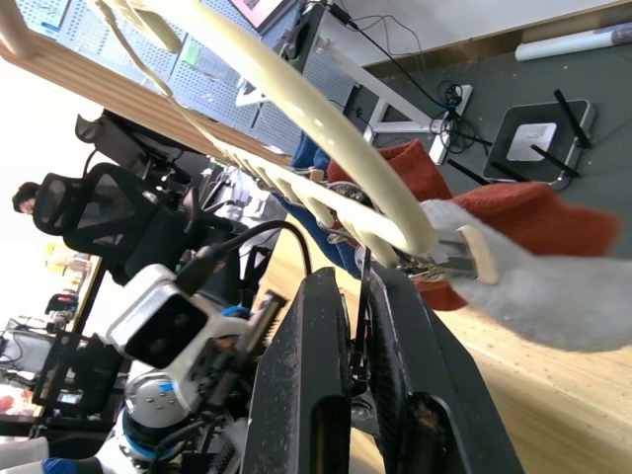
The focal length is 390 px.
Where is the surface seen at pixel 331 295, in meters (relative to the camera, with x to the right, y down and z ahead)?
(0.003, 0.012, 0.079)

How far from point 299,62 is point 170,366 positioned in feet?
3.258

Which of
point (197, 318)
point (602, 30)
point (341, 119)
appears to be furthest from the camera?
point (602, 30)

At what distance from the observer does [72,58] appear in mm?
440

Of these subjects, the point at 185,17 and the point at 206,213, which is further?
the point at 206,213

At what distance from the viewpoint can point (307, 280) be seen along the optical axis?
8.6cm

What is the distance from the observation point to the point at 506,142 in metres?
1.095

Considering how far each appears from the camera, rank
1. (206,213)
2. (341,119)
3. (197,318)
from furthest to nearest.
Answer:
(206,213), (197,318), (341,119)

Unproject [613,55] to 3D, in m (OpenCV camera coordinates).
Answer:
(0.760, -0.460, 0.973)

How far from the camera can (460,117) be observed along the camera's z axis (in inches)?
51.48

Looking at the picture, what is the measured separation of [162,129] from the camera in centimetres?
50.4

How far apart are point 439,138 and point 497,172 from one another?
30.7cm

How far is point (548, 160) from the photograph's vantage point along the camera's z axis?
0.982m

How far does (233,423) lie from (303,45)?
1055 millimetres

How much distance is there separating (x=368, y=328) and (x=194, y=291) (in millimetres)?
165

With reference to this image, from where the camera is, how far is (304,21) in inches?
42.50

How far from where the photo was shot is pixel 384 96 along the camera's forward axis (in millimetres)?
1243

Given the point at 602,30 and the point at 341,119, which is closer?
the point at 341,119

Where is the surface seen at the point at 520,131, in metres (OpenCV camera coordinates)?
(0.570, -0.289, 1.065)

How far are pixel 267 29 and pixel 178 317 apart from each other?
1.397m

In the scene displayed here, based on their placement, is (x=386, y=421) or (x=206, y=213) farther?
(x=206, y=213)

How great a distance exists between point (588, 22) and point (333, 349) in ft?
4.334

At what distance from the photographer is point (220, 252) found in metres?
0.231
